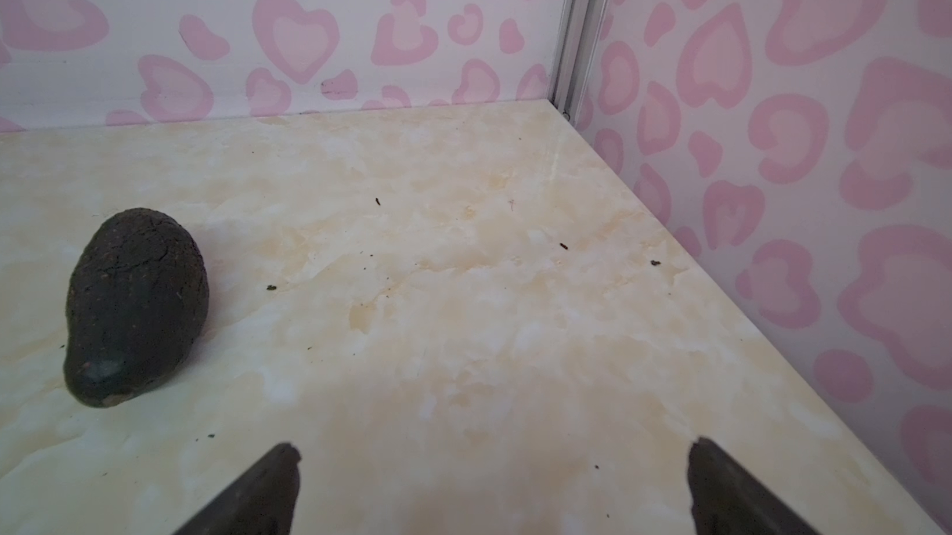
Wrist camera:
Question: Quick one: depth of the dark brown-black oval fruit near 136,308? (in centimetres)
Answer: 16.9 centimetres.

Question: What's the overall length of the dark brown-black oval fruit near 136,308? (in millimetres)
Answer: 88 millimetres.

